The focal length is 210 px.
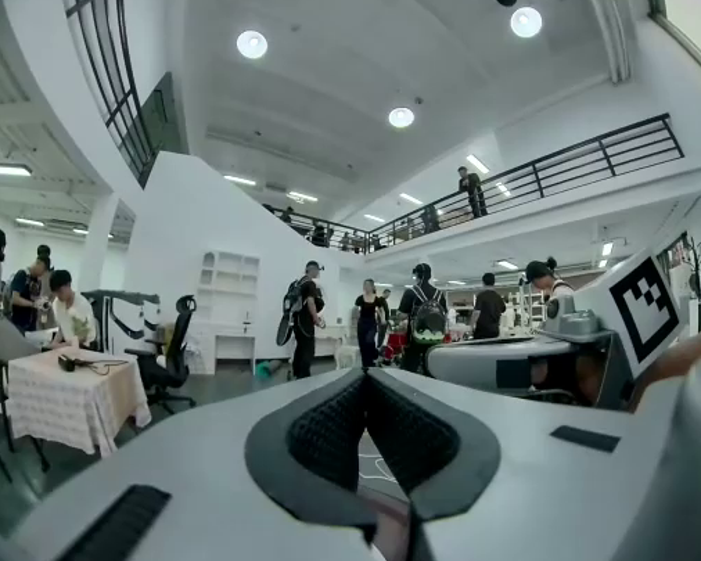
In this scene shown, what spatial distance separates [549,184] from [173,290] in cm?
792.3

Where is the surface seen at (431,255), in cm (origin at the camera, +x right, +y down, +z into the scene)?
(236.0, -71.6, 579.9)

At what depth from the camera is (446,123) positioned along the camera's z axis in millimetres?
5105

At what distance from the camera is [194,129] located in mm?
4742

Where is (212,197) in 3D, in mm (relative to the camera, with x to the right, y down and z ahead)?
(-2999, -1748, 3894)

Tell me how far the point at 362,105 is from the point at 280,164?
430.6cm

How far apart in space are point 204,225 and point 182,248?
656mm

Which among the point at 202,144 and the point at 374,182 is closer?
the point at 202,144

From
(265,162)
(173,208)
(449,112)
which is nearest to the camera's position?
(173,208)

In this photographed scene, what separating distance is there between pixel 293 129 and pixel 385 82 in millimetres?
3498

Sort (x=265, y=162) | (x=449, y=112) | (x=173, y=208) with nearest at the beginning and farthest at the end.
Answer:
1. (x=173, y=208)
2. (x=449, y=112)
3. (x=265, y=162)

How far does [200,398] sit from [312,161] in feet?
27.664

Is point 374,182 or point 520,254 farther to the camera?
point 374,182

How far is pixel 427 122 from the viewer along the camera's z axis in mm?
5277

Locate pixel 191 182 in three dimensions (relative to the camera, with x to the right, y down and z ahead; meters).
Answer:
(-3.437, -2.048, 3.640)

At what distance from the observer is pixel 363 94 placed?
467.7 cm

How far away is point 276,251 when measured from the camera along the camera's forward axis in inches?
186.10

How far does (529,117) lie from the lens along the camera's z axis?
362.9 centimetres

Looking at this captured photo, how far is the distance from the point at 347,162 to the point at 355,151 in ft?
2.414

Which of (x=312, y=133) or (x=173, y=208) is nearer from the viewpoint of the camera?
(x=173, y=208)

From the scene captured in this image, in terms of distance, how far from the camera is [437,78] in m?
3.782

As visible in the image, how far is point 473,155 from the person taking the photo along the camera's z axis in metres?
6.103

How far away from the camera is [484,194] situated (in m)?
4.810
